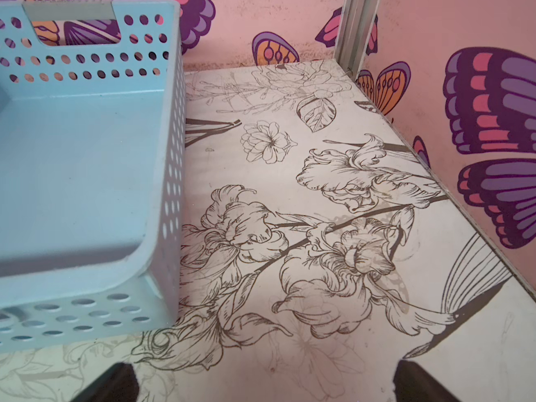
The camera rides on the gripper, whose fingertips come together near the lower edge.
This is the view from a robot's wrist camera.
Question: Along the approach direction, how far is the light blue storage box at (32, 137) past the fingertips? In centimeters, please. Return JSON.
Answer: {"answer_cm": 21.9}

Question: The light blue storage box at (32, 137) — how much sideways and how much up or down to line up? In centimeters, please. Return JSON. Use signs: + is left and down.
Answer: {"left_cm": 23.5, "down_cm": -3.5}

